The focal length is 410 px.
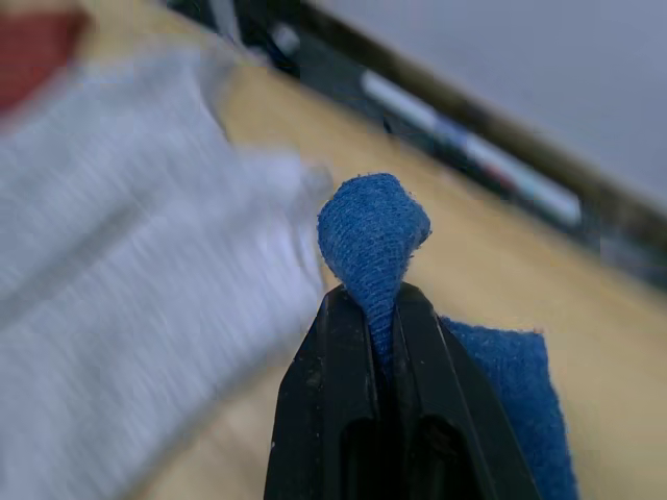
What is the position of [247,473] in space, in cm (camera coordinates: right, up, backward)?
(-2.8, -7.4, -13.0)

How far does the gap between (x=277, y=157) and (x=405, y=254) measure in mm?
101

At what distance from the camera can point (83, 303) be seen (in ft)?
0.501

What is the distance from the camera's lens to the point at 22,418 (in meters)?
0.134

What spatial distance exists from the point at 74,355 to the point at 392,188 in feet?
0.423

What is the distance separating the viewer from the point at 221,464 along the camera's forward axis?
13.0cm

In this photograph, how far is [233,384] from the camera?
13.7cm

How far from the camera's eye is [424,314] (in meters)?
0.079

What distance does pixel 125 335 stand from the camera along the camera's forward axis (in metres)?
0.145

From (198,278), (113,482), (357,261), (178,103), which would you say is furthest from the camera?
(178,103)

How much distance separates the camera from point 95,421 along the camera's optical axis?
0.434ft

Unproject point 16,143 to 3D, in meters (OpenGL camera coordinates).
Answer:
(-0.142, 0.046, -0.179)

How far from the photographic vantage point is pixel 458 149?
3.135 feet

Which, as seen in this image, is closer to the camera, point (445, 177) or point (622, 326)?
point (622, 326)

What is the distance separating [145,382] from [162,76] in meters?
0.142

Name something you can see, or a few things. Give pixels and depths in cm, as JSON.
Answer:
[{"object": "blue sock", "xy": [375, 234], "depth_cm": 8.4}]

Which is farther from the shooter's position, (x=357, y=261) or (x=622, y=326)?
(x=622, y=326)
